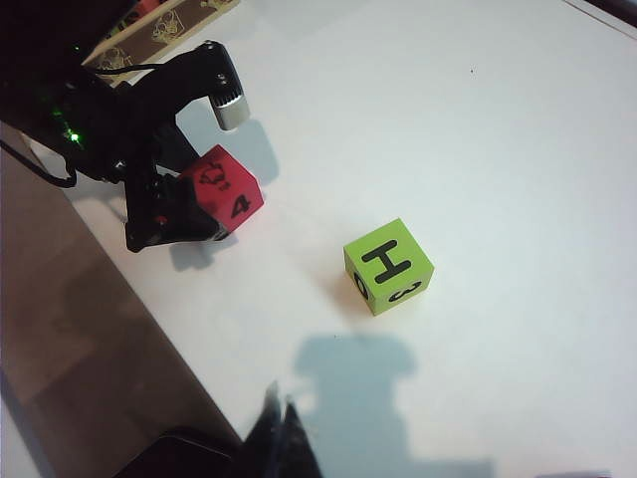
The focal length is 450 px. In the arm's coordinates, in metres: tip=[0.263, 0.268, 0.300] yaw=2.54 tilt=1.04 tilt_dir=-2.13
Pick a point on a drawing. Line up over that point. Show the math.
Drawing: pixel (212, 173)
Going straight down, the gripper lands at: (342, 459)
Offset right in the picture ≈ -0.109 m
Offset up in the picture ≈ 0.217 m
Picture right, in the arm's axes = (cos(yaw), sin(yaw)) = (cos(2.54), sin(2.54)) = (-0.824, 0.566)
Picture up, in the arm's axes = (-sin(yaw), cos(yaw)) = (-0.566, -0.824)
Move = offset right × picture right + offset up × picture up = -0.109 × (-0.824, 0.566) + 0.217 × (-0.566, -0.824) = (-0.033, -0.241) m
Goal = tip + move = (0.263, 0.268) + (-0.033, -0.241) = (0.230, 0.027) m
Length of the move = √((-0.033)² + (-0.241)²) = 0.243 m
Already lined up (within 0.02 m)? 0.243 ≥ 0.02, so no
